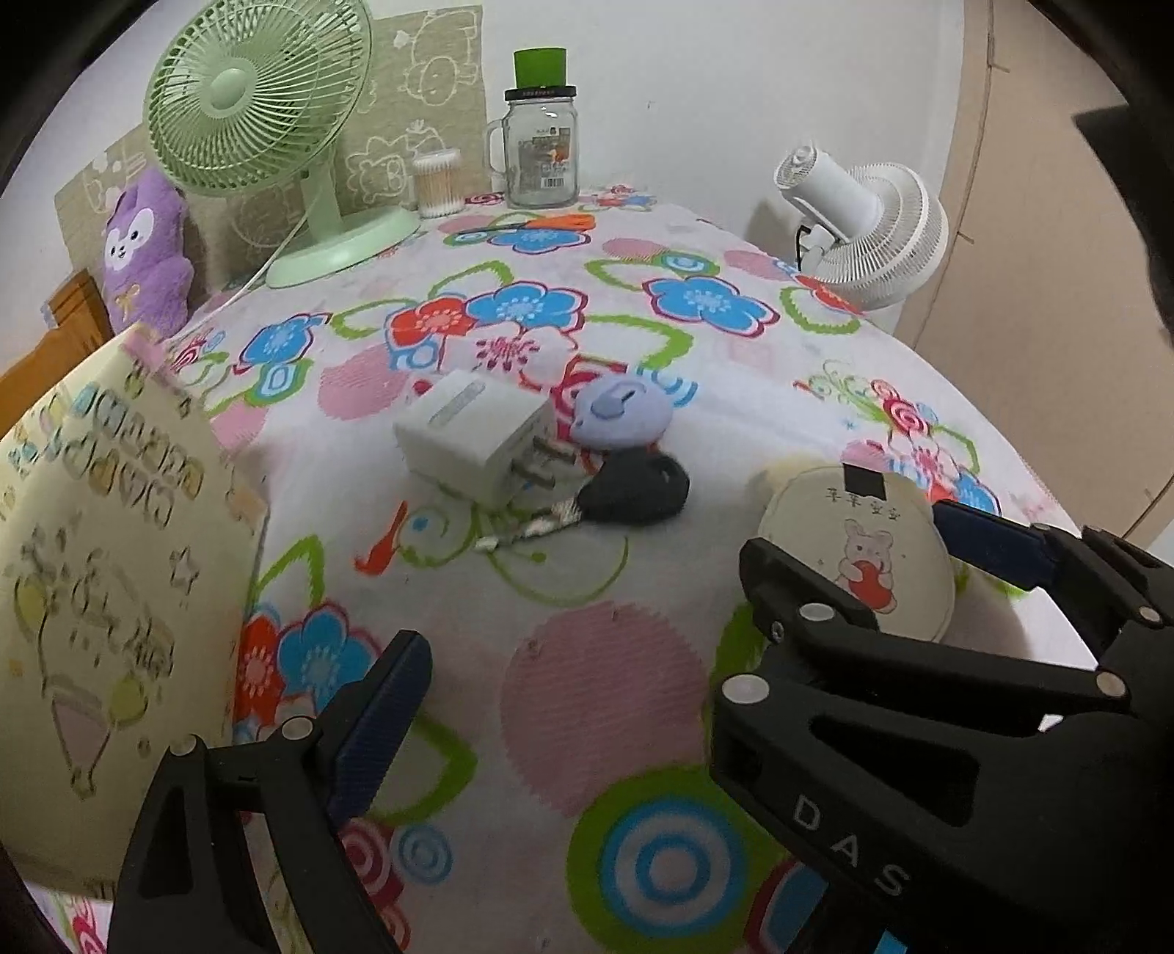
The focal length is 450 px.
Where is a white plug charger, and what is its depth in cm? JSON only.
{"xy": [478, 435], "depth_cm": 14.0}
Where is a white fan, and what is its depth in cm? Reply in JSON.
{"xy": [874, 240], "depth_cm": 47.6}
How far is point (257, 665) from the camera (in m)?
0.114
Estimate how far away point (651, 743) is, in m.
0.106
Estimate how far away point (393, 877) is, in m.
0.080
